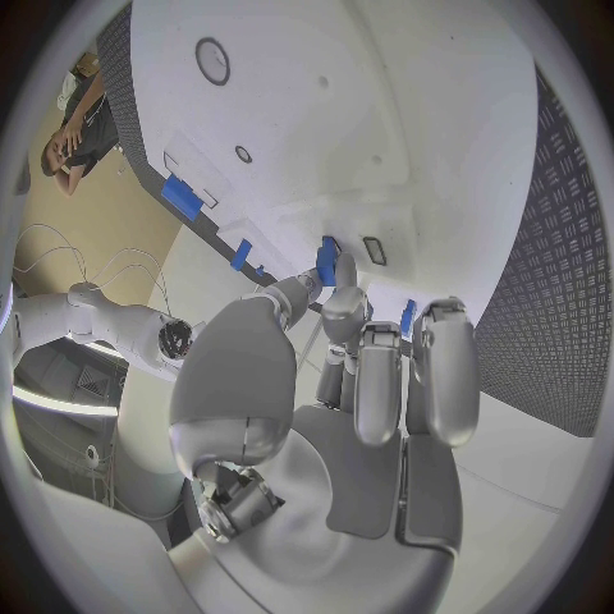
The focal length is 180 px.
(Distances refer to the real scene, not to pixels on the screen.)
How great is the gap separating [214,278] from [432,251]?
1.61m

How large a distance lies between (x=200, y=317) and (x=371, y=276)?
1574mm

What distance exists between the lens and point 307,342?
1187 mm

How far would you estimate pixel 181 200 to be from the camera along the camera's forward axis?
0.18 metres

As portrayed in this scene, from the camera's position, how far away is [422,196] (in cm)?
6.3

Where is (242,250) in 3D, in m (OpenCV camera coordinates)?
(-0.094, -0.066, 0.227)

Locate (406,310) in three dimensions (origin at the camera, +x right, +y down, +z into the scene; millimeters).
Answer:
(88, 1, 144)

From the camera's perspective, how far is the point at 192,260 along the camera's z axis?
1.25 metres

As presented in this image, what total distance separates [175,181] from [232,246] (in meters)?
0.15

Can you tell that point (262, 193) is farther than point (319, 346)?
No

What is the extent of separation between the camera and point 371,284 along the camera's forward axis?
16.6 cm

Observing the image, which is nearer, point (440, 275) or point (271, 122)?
point (271, 122)

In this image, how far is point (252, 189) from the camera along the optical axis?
13.8 centimetres

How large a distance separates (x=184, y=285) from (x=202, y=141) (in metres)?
1.49

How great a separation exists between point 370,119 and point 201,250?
5.256ft

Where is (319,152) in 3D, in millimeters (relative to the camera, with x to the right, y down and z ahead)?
(4, -58, 68)

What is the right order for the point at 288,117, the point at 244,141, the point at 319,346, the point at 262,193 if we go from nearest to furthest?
the point at 288,117
the point at 244,141
the point at 262,193
the point at 319,346

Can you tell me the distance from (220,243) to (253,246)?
1.036 ft

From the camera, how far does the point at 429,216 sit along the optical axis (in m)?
0.07

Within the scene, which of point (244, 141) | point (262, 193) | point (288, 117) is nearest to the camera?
point (288, 117)

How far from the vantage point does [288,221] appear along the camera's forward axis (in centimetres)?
14.3

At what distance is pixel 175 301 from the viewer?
47.29 inches

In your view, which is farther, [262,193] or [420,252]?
[262,193]
